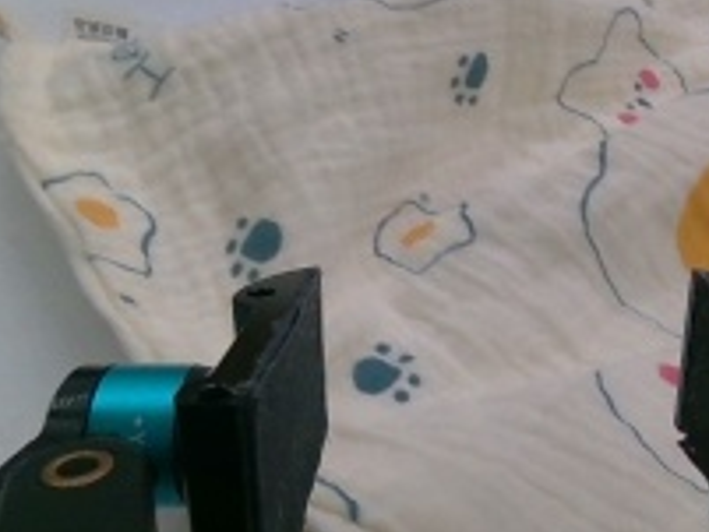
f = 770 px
In this image, the depth of the spot at (428, 142) is roughly 20.9 centimetres.
In this image, the depth of the spot at (308, 262) is roughly 18.7 centimetres.
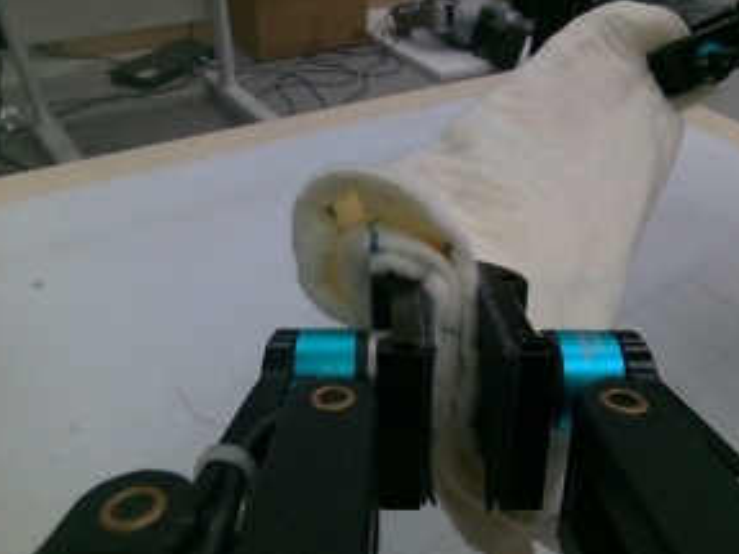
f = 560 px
In this image, the depth of the spot at (178, 367) is roughly 26.0 centimetres.
In this image, the depth of the spot at (505, 356) is roughly 7.9 centimetres.
